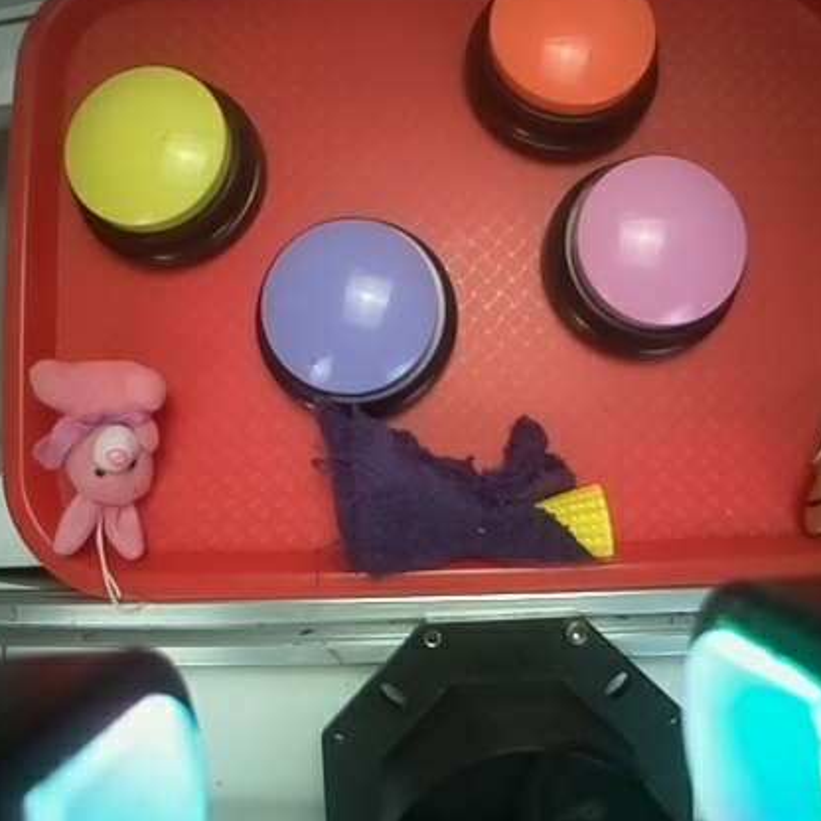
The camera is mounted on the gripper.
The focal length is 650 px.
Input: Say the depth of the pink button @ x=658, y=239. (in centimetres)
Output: It's about 25.7 cm away.
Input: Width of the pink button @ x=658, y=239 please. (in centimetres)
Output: That'd be about 7.2 cm.
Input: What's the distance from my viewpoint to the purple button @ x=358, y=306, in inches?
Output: 10.2 in from the camera.
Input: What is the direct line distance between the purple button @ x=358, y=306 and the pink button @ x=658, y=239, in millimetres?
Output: Just about 123 mm.
